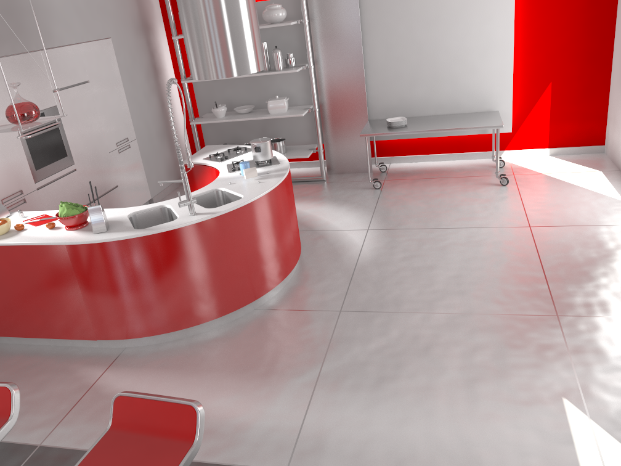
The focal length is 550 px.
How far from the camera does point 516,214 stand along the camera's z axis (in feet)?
17.5

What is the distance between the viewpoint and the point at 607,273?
4119 mm

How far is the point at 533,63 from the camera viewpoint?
6.46m

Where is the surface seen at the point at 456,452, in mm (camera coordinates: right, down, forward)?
(732, 1101, 2750)

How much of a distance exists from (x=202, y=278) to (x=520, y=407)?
7.24 feet

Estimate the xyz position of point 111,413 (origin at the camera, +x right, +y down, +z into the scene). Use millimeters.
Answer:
(-781, 708, 2139)

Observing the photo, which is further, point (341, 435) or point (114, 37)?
point (114, 37)

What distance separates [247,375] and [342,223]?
2.47 m

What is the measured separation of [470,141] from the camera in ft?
23.0

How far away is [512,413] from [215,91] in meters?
5.63

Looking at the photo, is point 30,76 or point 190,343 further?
point 30,76

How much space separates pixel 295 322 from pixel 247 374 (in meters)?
0.64

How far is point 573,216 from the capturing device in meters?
5.11

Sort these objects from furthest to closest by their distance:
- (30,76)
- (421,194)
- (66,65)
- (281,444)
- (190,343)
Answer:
(421,194) > (66,65) > (30,76) > (190,343) > (281,444)

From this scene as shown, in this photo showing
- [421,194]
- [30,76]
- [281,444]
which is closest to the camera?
[281,444]

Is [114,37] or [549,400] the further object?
[114,37]

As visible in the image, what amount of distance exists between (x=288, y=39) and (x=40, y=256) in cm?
420

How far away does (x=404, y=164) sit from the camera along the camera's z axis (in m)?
7.22

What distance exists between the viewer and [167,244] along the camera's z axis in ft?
12.1

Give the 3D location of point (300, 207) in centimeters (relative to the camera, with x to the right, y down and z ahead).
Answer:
(-12, -29, 623)

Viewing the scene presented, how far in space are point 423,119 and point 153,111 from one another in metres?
3.41

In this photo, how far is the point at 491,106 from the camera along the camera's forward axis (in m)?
6.48

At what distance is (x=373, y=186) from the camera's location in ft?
21.6
